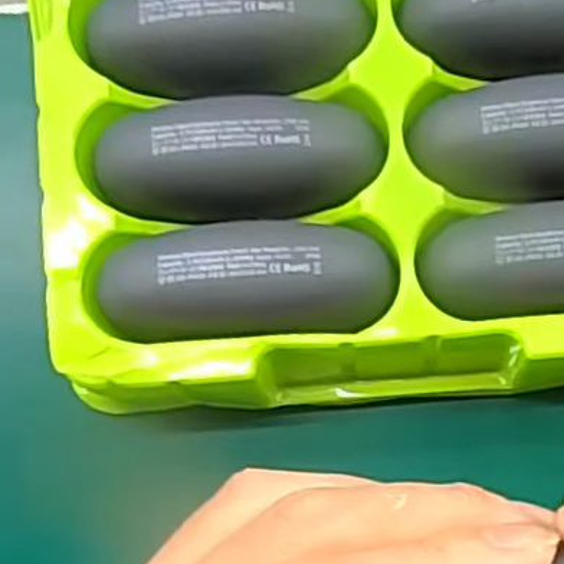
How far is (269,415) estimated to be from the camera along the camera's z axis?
23.2 cm

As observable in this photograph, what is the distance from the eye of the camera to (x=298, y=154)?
21.0 cm

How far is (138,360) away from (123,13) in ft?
0.26

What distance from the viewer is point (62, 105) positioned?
220 mm

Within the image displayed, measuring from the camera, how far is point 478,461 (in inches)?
8.93

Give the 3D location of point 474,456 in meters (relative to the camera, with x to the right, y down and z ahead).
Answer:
(0.050, 0.046, 0.227)

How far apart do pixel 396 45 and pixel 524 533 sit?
0.12m

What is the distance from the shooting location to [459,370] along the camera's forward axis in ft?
0.72

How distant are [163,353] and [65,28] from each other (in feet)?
0.26

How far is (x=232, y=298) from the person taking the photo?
20.0 cm

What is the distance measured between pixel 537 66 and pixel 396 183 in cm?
4.8

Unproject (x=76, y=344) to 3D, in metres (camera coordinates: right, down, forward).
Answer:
(-0.045, 0.015, 0.209)

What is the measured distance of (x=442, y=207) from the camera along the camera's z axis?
20.8cm

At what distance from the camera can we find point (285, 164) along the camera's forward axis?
0.21 m

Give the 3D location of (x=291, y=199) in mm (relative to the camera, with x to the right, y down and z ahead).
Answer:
(3, -19, 218)

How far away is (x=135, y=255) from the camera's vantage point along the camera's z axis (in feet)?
0.69
